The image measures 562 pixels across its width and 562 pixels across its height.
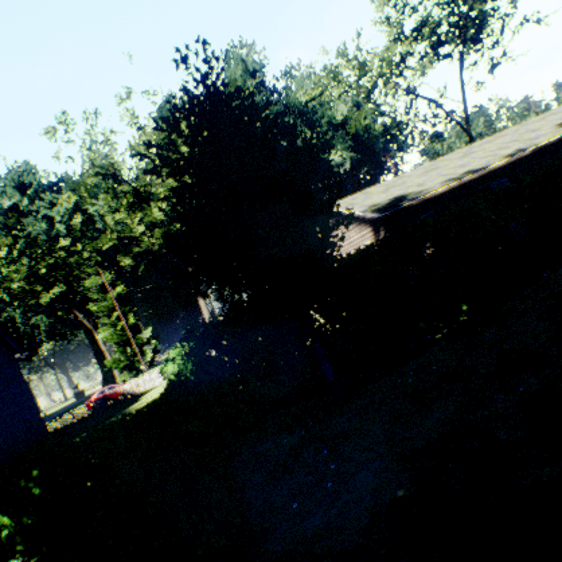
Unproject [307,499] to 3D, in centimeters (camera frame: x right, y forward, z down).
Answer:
(40, 662, 338)

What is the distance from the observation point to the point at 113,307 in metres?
56.7

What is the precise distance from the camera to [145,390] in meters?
38.2

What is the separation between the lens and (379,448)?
23.6 feet

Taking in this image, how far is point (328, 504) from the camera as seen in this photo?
619 centimetres

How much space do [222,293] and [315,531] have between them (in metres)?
6.05

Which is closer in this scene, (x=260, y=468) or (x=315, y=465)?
(x=315, y=465)

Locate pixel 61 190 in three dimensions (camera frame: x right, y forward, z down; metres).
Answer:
(-33.57, 65.30, -13.79)

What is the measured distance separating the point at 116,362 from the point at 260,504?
178ft

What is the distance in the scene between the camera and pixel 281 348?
457 inches

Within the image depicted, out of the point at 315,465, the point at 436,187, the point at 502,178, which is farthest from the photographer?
the point at 502,178

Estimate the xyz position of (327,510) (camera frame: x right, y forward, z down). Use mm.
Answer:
(652, 6073, 3257)

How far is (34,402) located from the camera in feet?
104

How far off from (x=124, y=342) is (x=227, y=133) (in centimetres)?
5199

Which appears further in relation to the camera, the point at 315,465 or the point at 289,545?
the point at 315,465

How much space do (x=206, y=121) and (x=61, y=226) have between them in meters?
56.1

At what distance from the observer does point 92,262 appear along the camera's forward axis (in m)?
58.4

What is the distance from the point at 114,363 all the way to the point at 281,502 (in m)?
54.6

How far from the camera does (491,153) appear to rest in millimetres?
25582

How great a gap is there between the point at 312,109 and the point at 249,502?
70.2 meters

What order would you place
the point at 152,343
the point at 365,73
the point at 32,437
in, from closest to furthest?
the point at 32,437, the point at 365,73, the point at 152,343

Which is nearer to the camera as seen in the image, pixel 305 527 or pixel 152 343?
pixel 305 527

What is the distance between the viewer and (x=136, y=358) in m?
55.8
